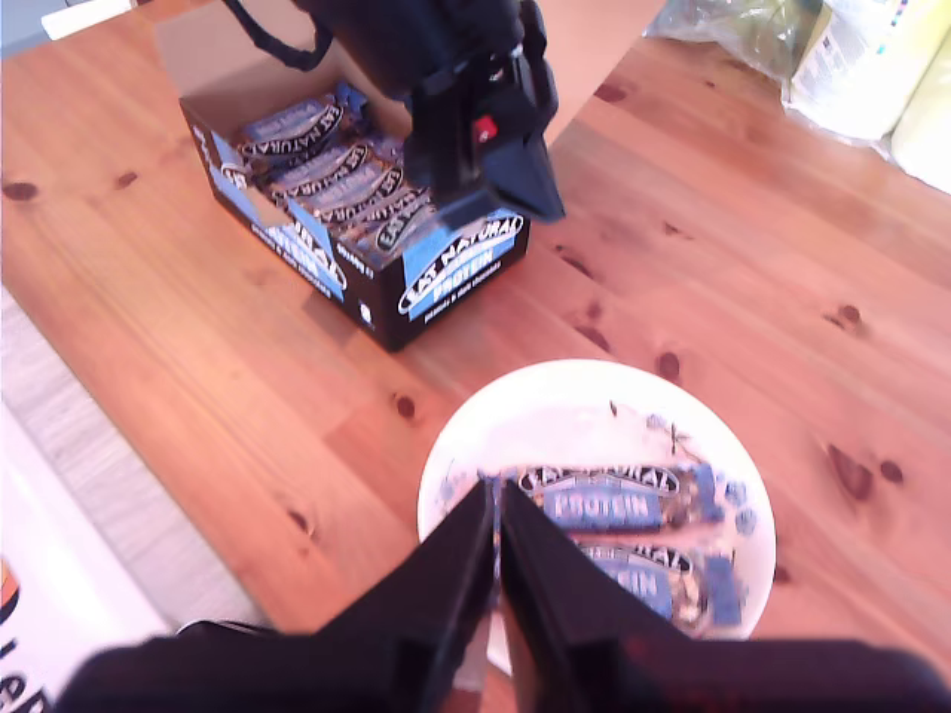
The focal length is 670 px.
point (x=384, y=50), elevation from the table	26.8 centimetres
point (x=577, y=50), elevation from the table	12.8 centimetres
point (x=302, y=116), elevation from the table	4.3 centimetres
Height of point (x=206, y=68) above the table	10.8 centimetres
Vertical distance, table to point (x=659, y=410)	2.5 centimetres
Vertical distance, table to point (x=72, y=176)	0.0 centimetres
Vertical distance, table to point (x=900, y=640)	0.0 centimetres
